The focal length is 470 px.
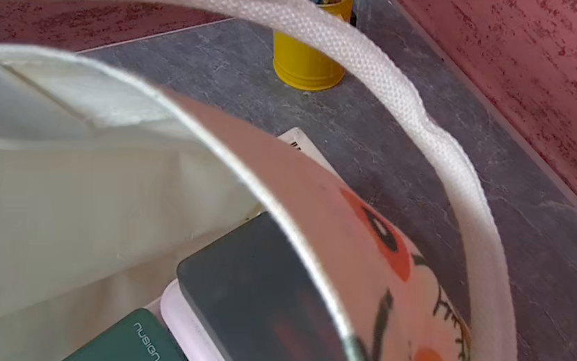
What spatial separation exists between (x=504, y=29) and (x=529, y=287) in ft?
0.992

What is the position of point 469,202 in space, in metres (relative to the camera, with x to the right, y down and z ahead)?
(0.060, 0.007, 0.145)

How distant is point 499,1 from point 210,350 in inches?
19.38

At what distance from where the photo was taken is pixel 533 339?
39.9 cm

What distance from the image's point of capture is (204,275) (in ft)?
0.968

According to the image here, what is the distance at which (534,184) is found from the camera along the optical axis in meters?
0.501

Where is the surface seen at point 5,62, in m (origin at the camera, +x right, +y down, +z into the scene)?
(-0.065, -0.026, 0.132)

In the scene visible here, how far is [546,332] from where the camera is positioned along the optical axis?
1.318 feet

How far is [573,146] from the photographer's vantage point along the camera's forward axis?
0.494 meters

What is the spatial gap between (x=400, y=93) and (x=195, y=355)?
0.197m

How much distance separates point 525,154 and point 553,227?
10.0 cm

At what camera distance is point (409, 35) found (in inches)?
26.03

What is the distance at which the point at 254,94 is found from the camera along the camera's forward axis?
0.586 metres

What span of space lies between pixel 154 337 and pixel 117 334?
0.071ft

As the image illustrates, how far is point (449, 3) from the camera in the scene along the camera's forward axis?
2.050 feet

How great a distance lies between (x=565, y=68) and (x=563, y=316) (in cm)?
25.5

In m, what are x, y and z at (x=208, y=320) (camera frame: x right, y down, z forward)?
(-0.042, 0.074, 0.285)

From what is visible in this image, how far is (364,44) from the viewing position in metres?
0.154
